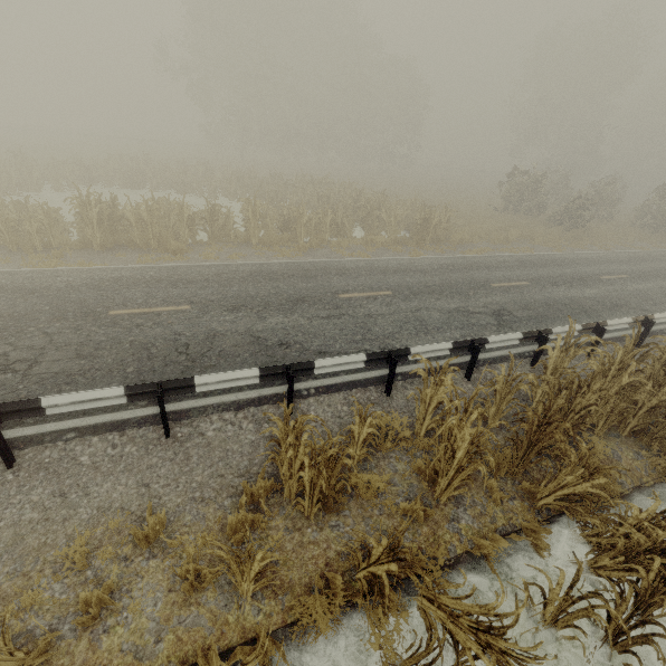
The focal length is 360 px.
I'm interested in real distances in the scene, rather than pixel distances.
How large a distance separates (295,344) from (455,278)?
7472 millimetres

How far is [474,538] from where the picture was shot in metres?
4.78

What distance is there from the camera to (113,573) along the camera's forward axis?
3787 millimetres

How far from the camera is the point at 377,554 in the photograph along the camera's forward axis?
369 cm

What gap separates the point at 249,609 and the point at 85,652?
5.06 feet

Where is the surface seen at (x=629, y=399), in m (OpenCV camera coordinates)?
(5.25, 1.18, 6.18)

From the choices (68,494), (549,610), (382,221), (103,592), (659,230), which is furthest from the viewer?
(659,230)

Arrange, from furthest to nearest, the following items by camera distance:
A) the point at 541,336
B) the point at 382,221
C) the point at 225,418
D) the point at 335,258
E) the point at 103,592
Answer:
the point at 382,221, the point at 335,258, the point at 541,336, the point at 225,418, the point at 103,592

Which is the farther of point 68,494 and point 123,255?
point 123,255

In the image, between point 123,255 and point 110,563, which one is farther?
point 123,255

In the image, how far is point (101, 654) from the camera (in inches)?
135

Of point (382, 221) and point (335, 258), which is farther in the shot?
point (382, 221)

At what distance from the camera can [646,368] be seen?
632 centimetres

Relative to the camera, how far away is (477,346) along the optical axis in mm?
7451

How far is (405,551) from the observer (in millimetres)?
3084

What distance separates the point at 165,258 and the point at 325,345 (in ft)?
25.4

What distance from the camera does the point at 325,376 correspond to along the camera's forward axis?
7293mm

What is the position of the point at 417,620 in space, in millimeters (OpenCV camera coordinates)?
(1031, 3514, 4251)

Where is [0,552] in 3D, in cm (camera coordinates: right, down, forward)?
(-380, 251, 411)

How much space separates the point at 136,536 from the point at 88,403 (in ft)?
7.32

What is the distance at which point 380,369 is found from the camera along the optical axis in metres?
7.68
